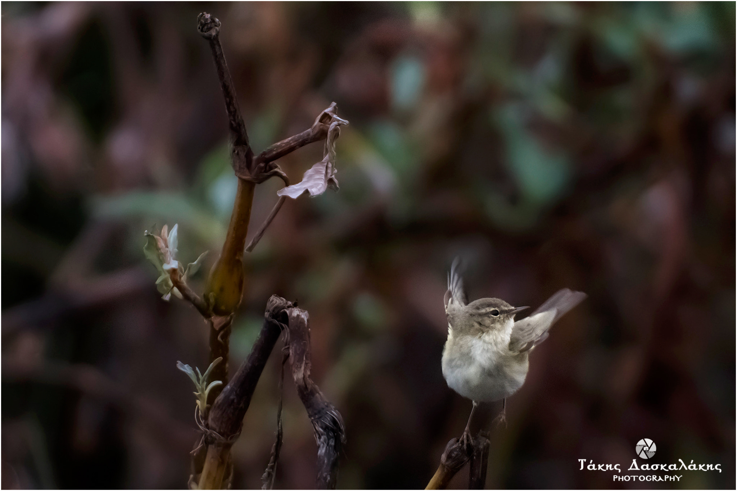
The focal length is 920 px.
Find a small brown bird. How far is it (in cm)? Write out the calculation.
Location: (494, 341)
Opposite edges: (451, 387), (563, 289)
Size in the image = √((563 − 451)² + (387 − 289)²) = 149 px
Actual size ≈ 7.8 cm
Distance = focal length × actual size / size in the image = 920 × 7.8 / 149 = 48.2 cm
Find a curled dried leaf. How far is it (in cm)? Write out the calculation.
Location: (319, 168)
Opposite edges: (295, 199), (346, 121)
Size in the image = √((346 − 295)² + (199 − 121)²) = 93 px
Actual size ≈ 4.0 cm
Distance = focal length × actual size / size in the image = 920 × 4.0 / 93 = 39.6 cm
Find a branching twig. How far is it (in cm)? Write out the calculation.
Location: (225, 80)
Opposite edges: (206, 13), (248, 168)
Size in the image = √((248 − 206)² + (168 − 13)²) = 161 px
Actual size ≈ 6.8 cm
Distance = focal length × actual size / size in the image = 920 × 6.8 / 161 = 38.9 cm
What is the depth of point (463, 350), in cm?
48.9
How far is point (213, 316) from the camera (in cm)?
41.0
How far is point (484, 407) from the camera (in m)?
0.475
